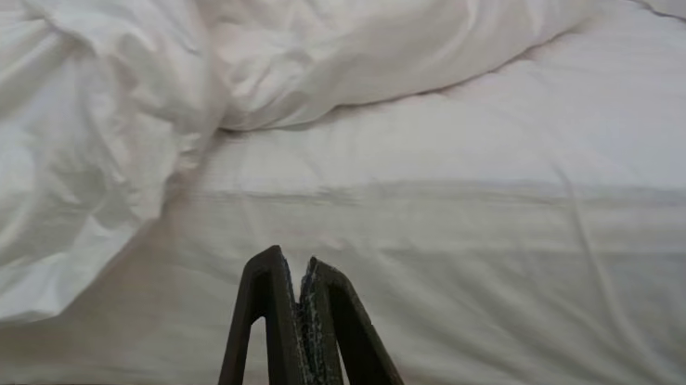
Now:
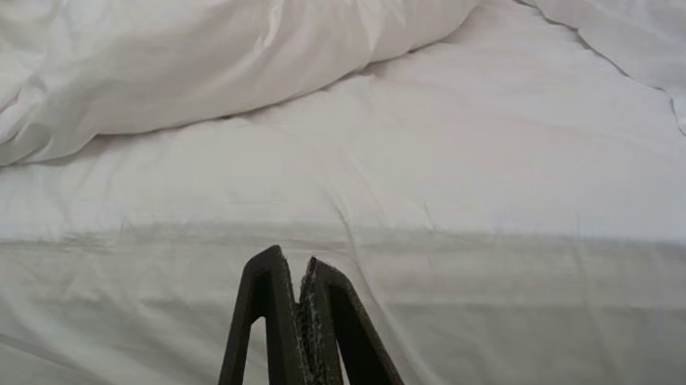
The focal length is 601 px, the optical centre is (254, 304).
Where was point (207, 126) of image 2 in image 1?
[416, 99]
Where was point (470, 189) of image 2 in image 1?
[668, 153]
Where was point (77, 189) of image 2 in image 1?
[322, 151]
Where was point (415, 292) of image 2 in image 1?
[624, 242]
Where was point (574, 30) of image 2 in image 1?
out of view
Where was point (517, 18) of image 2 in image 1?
[628, 11]
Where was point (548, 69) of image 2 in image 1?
[684, 55]
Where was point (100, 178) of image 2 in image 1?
[341, 141]
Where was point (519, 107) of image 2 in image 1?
[677, 86]
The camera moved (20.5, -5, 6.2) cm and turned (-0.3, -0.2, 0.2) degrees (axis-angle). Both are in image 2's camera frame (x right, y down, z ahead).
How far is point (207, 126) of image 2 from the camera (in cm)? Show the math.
In image 1: (416, 99)
Lens distortion: small
With the camera's turn undone = (416, 99) rotated by (0.3, 0.2, -0.2) degrees = (418, 95)
Parallax in x = 418 - 207 = 211 px
Pixels from centre = 418 - 254 = 164 px
Depth = (focal length * move right - pixels from centre * move ahead) / parallax = (601 * 20.5 - 164 * 6.2) / 211 = (12320.5 - 1016.8) / 211 = 11303.7 / 211 = 53.6 cm
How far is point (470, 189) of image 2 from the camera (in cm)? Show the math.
In image 1: (668, 153)
Lens distortion: small
With the camera's turn undone = (668, 153) rotated by (0.3, 0.2, -0.2) degrees = (671, 148)
Parallax in x = 671 - 470 = 201 px
Pixels from centre = 671 - 254 = 417 px
Depth = (focal length * move right - pixels from centre * move ahead) / parallax = (601 * 20.5 - 417 * 6.2) / 201 = (12320.5 - 2585.4) / 201 = 9735.1 / 201 = 48.4 cm
